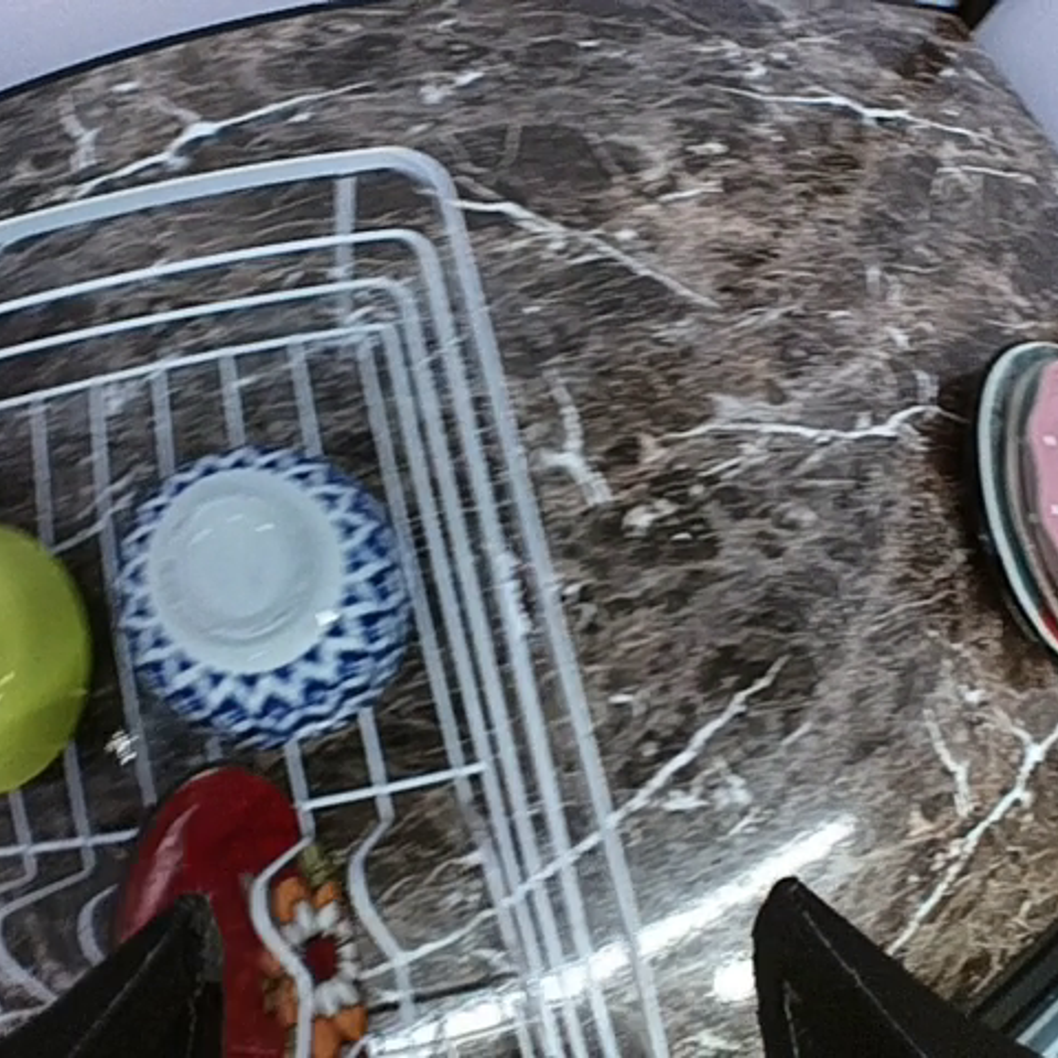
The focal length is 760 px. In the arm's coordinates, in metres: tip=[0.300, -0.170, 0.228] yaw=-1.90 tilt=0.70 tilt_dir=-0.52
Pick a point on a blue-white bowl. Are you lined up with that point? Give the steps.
Blue-white bowl: at (256, 585)
Where the gripper would land if lowered straight down: (404, 800)
Error right in the picture ~ -0.051 m
Error up in the picture ~ 0.073 m
Picture right, in the arm's axes = (cos(yaw), sin(yaw)) = (cos(-1.90), sin(-1.90)) = (-0.323, -0.946)
Picture up, in the arm's axes = (-sin(yaw), cos(yaw)) = (0.946, -0.323)
Move = error right * picture right + error up * picture up = -0.051 * (-0.323, -0.946) + 0.073 * (0.946, -0.323) = (0.086, 0.025) m
New position = tip + move = (0.300, -0.170) + (0.086, 0.025) = (0.386, -0.145) m
Length of the move = sqrt(0.086**2 + 0.025**2) = 0.090 m
Lined up (within 0.02 m)? 0.090 >= 0.02, so no
